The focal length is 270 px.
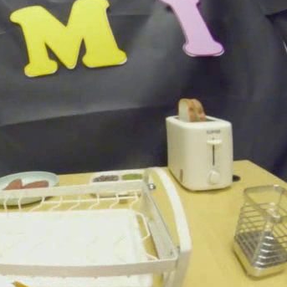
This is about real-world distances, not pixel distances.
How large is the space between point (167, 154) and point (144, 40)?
0.439m

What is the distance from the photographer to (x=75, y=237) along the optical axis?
1.321ft

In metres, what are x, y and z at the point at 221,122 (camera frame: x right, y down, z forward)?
(0.189, -0.058, 0.603)

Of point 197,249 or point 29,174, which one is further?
point 29,174

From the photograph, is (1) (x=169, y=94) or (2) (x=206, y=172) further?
(1) (x=169, y=94)

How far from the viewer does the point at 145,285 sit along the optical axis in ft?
0.919

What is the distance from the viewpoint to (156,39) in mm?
887

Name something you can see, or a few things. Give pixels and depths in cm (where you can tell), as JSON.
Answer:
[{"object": "wire basket", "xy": [267, 228]}, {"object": "white toaster", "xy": [199, 150], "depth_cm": 60.0}, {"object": "white dish rack", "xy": [34, 238], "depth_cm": 38.5}]

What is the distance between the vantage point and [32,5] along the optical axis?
796 millimetres

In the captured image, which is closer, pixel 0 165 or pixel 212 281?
pixel 212 281

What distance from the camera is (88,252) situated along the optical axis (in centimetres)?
35.7

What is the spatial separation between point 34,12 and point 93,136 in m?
0.544

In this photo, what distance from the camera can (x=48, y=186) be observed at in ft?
2.183

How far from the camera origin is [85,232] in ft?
1.375

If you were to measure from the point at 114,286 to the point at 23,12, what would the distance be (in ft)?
3.138

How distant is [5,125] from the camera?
81.8 centimetres

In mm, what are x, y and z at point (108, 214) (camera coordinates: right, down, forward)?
(-61, 148, 481)

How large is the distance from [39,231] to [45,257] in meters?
0.099
